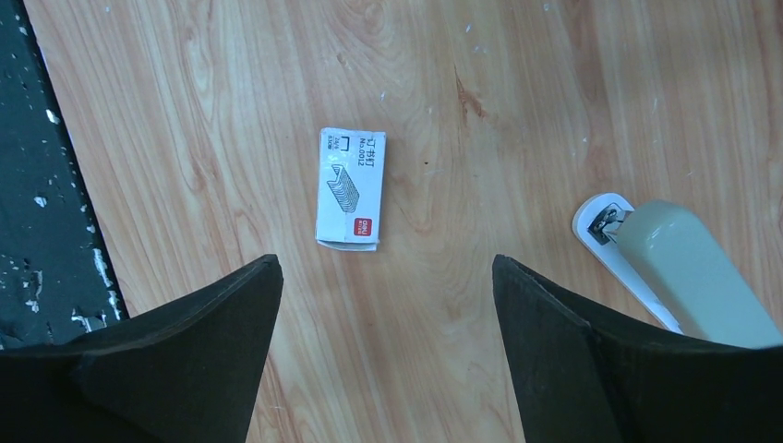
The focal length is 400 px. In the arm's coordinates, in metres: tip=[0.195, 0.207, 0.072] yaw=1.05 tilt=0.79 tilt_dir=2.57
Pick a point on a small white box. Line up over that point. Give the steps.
Small white box: pixel (352, 148)
Spot straight below the gripper: (371, 249)
Gap right in the picture ≈ -0.009 m
Gap up in the picture ≈ 0.049 m
Picture right, in the arm's axes = (cos(yaw), sin(yaw)) = (cos(1.05), sin(1.05)) = (0.498, 0.867)
Picture up, in the arm's axes = (-sin(yaw), cos(yaw)) = (-0.867, 0.498)
Move = gap right · picture right + gap up · picture up = -0.009 · (0.498, 0.867) + 0.049 · (-0.867, 0.498) = (-0.047, 0.017) m
New position = tip + move = (0.195, 0.207) + (-0.047, 0.017) = (0.148, 0.224) m
Length of the move = √((-0.047)² + 0.017²) = 0.050 m
Lined up before moving (within 0.02 m)? 0.050 ≥ 0.02, so no
